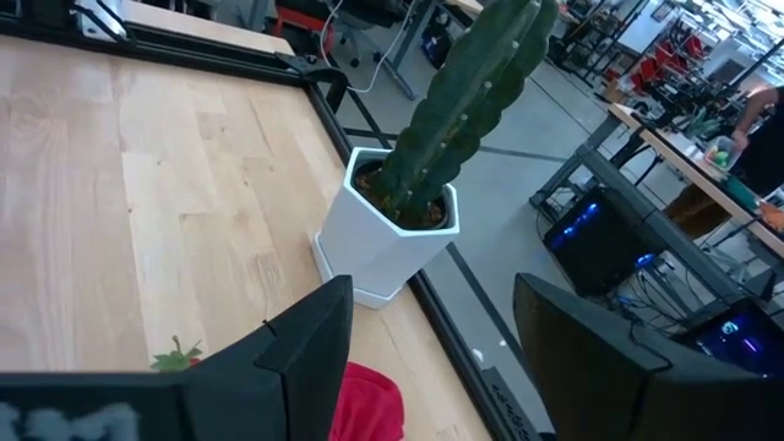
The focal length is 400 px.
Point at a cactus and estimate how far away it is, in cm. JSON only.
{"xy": [496, 54], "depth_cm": 30.8}
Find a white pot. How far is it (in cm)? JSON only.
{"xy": [365, 249], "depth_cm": 40.0}
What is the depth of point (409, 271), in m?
0.43
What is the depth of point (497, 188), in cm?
283.6
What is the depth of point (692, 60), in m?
4.11
